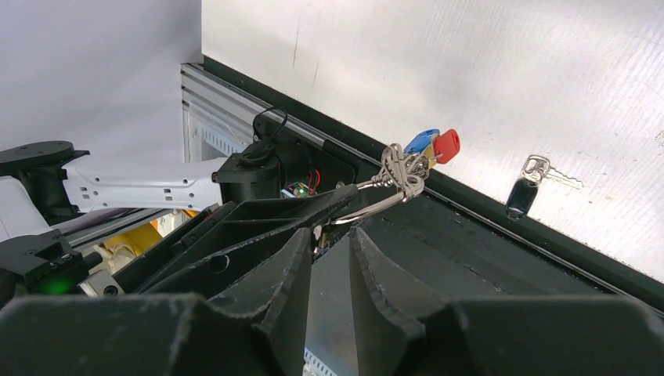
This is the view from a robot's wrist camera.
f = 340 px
(1) Depth of the black-headed key at (520, 195) from the viewer? Answer in a sentence.
Solution: The black-headed key at (520, 195) has a depth from the camera of 34.6 cm.
(2) Checking: how far is the spot at (475, 159) from my camera right now? Answer in a sentence.
Solution: The spot at (475, 159) lies at roughly 36.2 cm from the camera.
(3) What's the camera-distance offset of the spot at (237, 74) beyond the spot at (344, 122)? Answer in a sentence.
Solution: The offset in depth of the spot at (237, 74) relative to the spot at (344, 122) is 11.0 cm.
(4) Is it the spot at (239, 92) or the spot at (206, 248) that's farther from the camera? Answer in a sentence.
Solution: Of the spot at (239, 92) and the spot at (206, 248), the one farther from the camera is the spot at (239, 92).
(5) Say the depth of the spot at (350, 336). Answer in a sentence.
Solution: The range from the camera to the spot at (350, 336) is 60.3 cm.
(6) Camera-to-spot at (590, 80) range? Answer in a sentence.
Solution: The camera is separated from the spot at (590, 80) by 28.2 cm.
